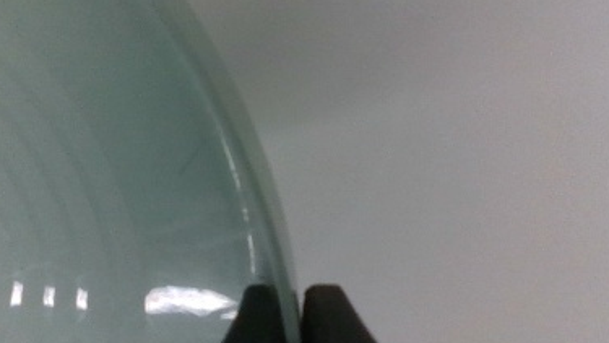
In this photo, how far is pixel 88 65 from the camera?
0.123 meters

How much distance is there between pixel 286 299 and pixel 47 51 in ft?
0.379

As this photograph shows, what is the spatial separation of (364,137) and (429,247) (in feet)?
0.123

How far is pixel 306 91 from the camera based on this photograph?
215 millimetres

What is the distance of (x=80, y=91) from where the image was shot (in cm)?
12.4

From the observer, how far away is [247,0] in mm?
214

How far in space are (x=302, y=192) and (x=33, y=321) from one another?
99 mm

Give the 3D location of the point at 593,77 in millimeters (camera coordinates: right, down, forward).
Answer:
(77, -25, 203)

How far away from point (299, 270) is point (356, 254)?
1.8cm

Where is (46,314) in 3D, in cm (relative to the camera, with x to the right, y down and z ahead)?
(-5.0, 2.8, 14.0)

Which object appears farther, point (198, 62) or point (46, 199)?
point (198, 62)

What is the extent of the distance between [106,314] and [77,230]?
1.8cm

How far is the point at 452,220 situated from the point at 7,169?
0.426 feet

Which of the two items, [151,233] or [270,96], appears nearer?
[151,233]

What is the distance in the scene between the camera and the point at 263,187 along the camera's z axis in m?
0.222

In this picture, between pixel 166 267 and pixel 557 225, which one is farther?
pixel 557 225

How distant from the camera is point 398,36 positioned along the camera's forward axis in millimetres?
209

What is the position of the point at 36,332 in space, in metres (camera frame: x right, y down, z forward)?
(-0.053, 0.032, 0.142)

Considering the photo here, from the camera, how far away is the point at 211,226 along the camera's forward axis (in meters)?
0.131

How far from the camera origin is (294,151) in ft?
0.721

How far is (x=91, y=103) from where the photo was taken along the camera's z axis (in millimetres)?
125
